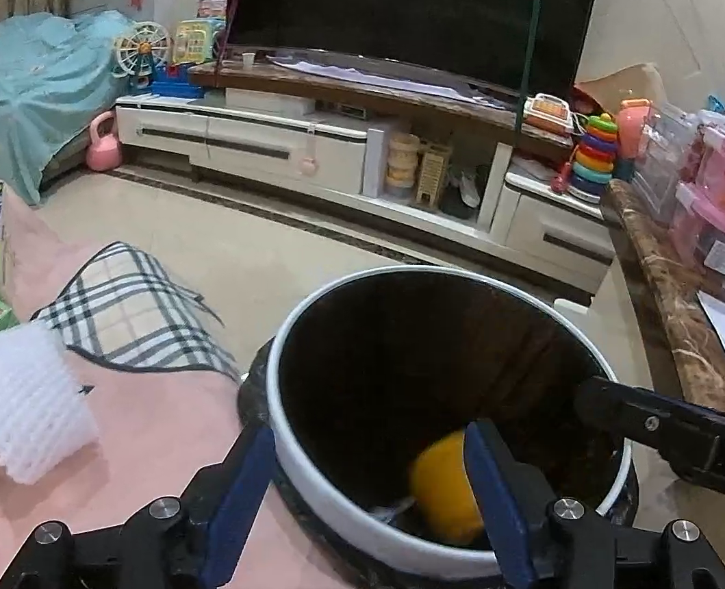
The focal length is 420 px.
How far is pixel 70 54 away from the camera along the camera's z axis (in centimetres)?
125.4

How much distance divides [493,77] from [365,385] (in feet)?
3.67

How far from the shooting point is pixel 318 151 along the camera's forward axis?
48.51 inches

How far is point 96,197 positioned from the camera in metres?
1.39

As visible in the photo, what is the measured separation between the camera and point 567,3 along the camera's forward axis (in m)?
0.85

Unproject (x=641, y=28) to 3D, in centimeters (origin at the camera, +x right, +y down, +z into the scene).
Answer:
(84.6, -83.6, 89.3)

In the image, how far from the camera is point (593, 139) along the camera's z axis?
92.9 centimetres

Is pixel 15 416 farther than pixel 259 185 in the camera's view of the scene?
No

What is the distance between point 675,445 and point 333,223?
1284 mm

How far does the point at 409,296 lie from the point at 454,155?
111.7cm

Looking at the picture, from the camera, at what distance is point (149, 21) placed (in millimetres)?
1449

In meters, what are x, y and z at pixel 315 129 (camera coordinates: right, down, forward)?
(-0.139, -0.496, 1.202)

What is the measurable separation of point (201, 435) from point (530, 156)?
3.765 feet

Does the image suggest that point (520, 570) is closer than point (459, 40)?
Yes

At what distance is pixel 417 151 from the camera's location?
46.97 inches

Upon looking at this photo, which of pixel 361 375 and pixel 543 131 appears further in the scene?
pixel 543 131

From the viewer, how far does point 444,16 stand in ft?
3.39
